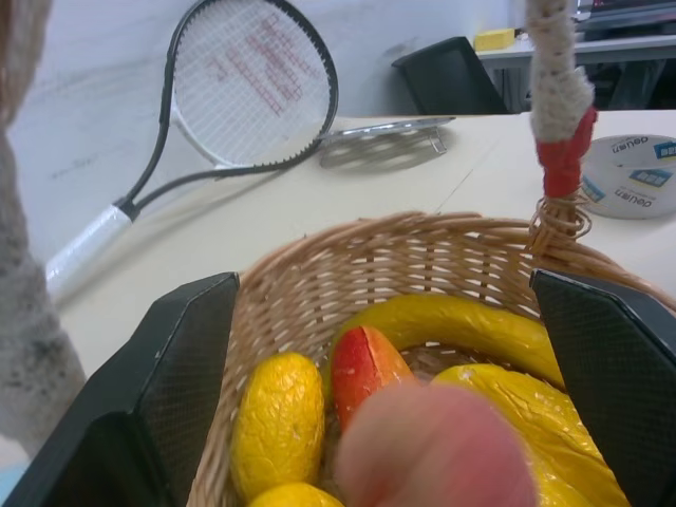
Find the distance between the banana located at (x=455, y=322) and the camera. 24.4 centimeters
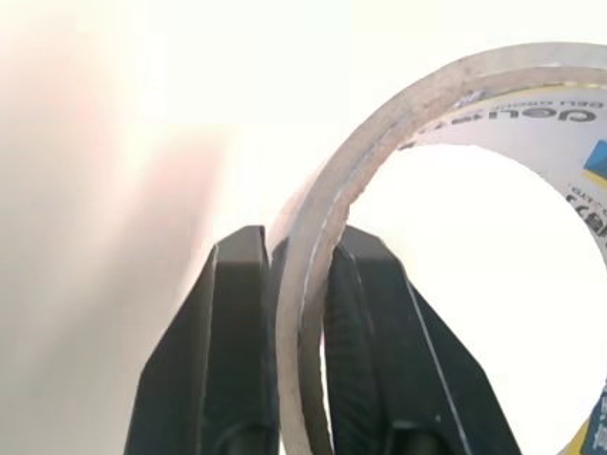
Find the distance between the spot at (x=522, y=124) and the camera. 9.9 centimeters
